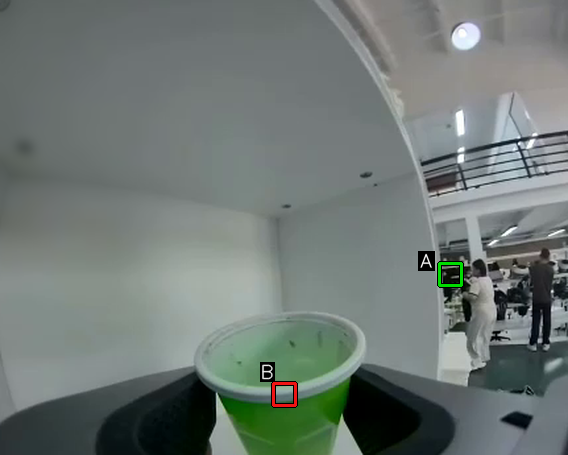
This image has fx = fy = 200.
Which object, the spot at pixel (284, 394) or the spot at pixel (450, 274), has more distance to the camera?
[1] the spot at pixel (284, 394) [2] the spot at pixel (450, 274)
[2]
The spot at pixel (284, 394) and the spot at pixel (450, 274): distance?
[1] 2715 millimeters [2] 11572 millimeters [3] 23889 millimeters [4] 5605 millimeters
[4]
